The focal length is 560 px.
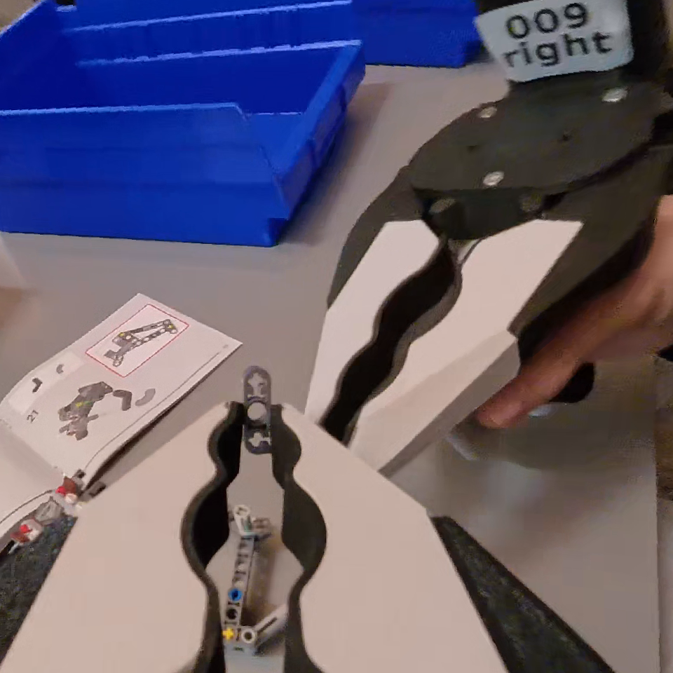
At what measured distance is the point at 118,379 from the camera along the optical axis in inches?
13.64

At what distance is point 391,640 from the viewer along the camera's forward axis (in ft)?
0.23

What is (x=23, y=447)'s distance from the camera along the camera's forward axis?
311 mm

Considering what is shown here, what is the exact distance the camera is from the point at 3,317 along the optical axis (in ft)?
1.34

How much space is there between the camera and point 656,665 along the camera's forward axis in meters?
0.21

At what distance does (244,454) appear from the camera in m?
0.30

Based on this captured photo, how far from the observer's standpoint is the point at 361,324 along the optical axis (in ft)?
0.60

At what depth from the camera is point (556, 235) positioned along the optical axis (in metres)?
0.18

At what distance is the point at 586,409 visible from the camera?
299mm
